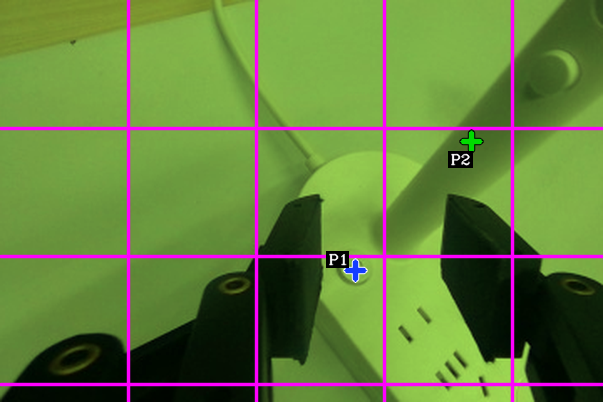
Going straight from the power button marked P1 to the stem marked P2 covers 80 mm.
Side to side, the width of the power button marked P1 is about 15 mm.
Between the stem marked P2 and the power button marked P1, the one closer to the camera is the stem.
